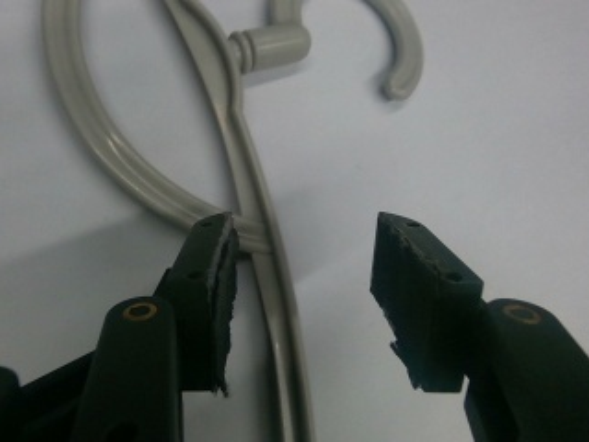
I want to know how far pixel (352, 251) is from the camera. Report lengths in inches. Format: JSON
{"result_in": 5.7}
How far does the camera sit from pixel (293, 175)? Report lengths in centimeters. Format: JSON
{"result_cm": 14.1}
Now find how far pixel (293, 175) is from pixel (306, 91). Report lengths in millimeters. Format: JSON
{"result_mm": 34}
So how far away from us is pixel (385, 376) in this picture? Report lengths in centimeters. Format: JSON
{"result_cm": 14.1}
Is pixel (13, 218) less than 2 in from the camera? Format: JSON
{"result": false}
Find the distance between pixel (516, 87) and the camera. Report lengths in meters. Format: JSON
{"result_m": 0.198}
